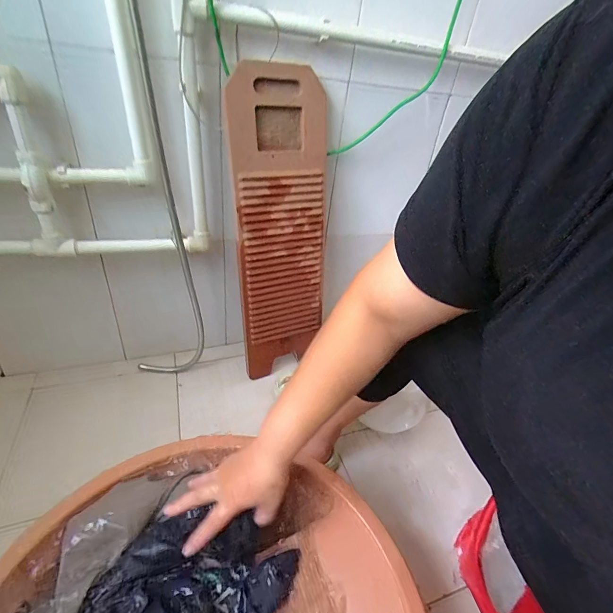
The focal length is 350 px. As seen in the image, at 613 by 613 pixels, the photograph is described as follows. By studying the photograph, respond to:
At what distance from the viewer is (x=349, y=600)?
16.19 inches

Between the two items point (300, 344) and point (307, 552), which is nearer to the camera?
point (307, 552)

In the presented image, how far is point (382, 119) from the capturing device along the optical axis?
0.71 meters

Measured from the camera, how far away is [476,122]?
25.8 cm

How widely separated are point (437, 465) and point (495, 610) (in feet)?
0.81

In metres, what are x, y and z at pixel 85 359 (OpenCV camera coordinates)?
(-0.530, 0.127, 0.834)

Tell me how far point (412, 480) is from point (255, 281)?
1.660ft

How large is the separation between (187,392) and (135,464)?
321 mm

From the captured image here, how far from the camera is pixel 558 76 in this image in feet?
0.78

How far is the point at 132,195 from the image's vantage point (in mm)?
649

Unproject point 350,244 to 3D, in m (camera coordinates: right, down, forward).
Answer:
(0.111, -0.157, 0.885)

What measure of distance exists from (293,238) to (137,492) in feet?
1.70

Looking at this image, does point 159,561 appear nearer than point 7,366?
Yes

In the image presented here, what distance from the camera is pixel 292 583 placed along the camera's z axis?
1.393 feet

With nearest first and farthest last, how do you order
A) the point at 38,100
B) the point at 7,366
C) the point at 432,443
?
the point at 38,100 < the point at 432,443 < the point at 7,366

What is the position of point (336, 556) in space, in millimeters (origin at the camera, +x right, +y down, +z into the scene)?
(38, 319, 443)

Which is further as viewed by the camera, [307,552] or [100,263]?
[100,263]

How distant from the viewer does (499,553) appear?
45.9cm

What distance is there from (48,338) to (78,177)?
341 mm

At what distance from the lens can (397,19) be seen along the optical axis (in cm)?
64.1

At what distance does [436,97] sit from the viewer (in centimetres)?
76.2

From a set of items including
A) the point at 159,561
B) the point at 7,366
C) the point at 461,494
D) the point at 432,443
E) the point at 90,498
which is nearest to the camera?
the point at 159,561

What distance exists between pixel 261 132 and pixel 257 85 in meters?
0.07
